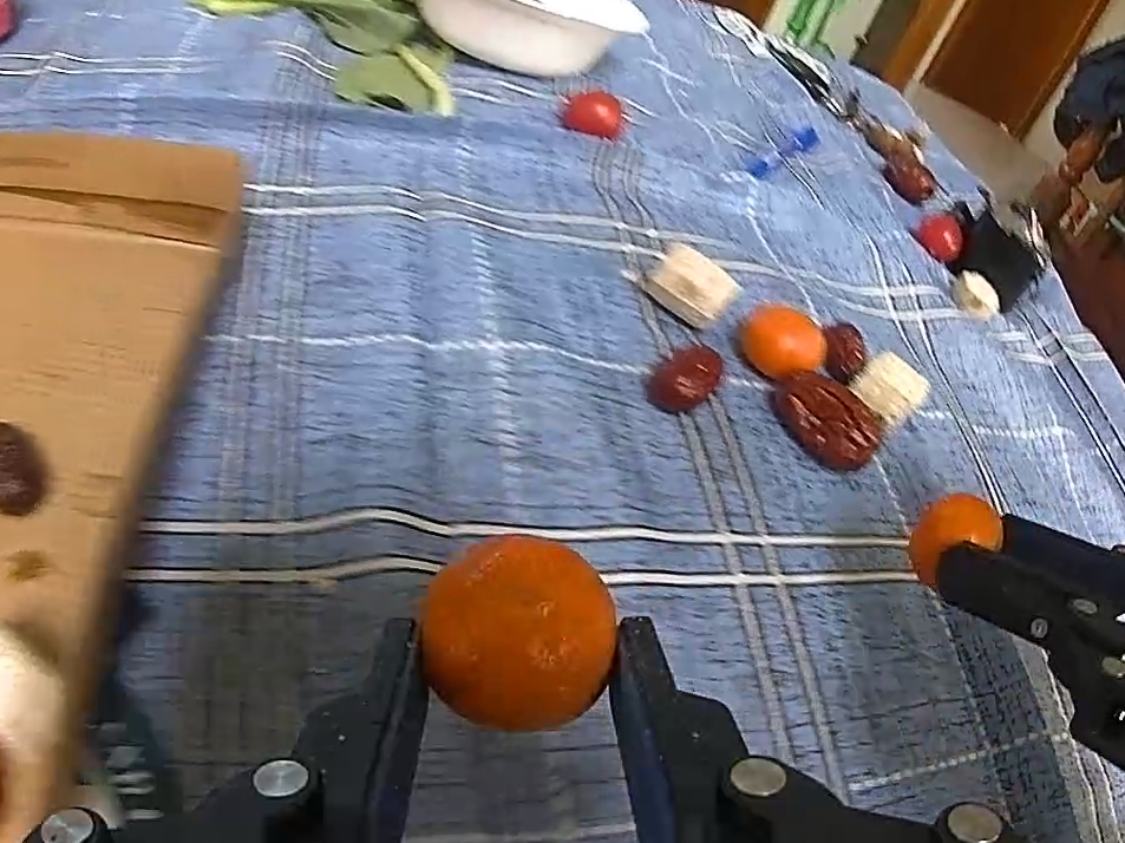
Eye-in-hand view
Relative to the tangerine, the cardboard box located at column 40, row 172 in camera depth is farther.
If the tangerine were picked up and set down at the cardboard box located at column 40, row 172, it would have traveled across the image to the left.
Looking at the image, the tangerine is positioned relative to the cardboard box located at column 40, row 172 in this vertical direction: down.
